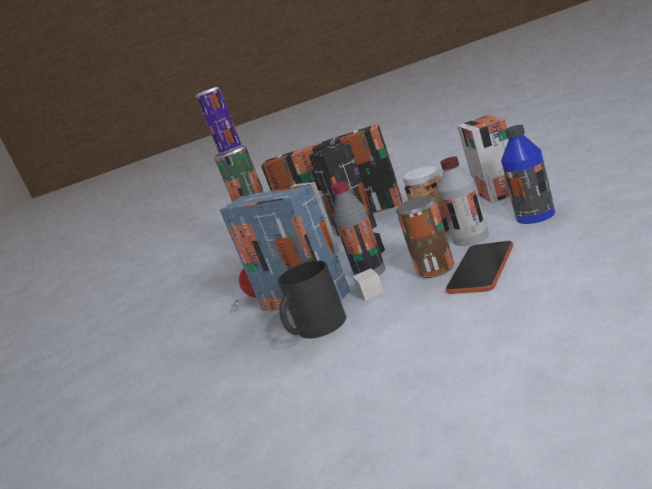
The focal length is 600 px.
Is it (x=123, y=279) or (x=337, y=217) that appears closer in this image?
(x=337, y=217)

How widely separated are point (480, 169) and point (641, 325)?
0.567 metres

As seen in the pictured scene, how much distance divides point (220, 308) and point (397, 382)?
0.531 metres

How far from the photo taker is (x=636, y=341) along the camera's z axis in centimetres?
66.4

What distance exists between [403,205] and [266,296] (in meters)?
0.294

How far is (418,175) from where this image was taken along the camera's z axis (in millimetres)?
1115

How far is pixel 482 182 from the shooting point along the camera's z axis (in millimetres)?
1211

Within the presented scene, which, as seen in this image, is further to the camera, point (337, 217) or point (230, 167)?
point (230, 167)

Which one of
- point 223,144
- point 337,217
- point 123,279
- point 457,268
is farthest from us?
point 123,279

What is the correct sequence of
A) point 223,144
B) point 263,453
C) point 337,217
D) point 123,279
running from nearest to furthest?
point 263,453
point 337,217
point 223,144
point 123,279

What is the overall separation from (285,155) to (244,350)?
23.06 inches

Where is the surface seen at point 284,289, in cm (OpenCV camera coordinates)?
(-6.4, 6.9, 91.8)

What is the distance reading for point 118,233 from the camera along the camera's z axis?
7.395 feet

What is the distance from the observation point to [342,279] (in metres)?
1.033

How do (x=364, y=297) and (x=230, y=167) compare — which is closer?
(x=364, y=297)

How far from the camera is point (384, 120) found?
2.557 m

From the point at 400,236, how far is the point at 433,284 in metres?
0.263

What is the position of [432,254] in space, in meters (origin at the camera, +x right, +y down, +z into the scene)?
(0.171, 0.016, 0.967)

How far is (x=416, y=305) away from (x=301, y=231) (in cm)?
21.4

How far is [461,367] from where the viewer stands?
73.0 cm

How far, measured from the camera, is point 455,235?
106.1 centimetres

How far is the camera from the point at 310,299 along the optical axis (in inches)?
35.73

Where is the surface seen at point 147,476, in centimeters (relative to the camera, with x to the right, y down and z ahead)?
(-22.0, 28.6, 74.4)
